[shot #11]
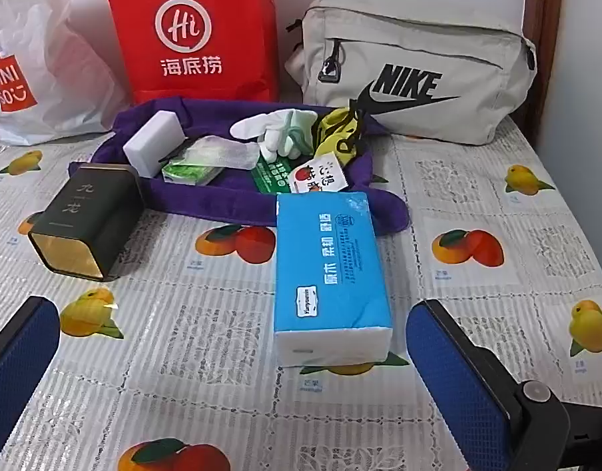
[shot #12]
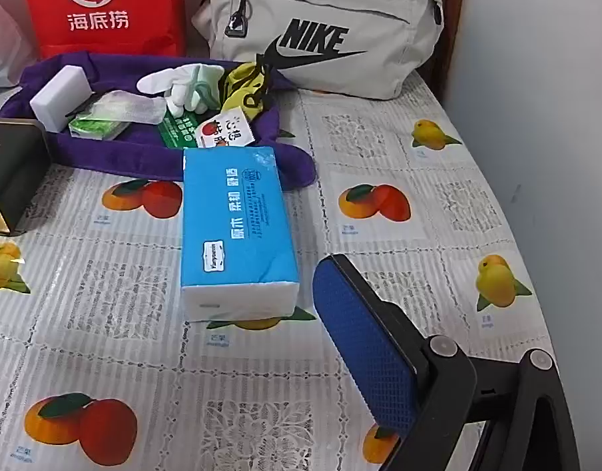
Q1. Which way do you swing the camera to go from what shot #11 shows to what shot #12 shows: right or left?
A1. Right.

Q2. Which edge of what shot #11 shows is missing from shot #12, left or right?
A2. Left.

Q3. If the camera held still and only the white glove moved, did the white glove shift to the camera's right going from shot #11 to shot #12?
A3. No.

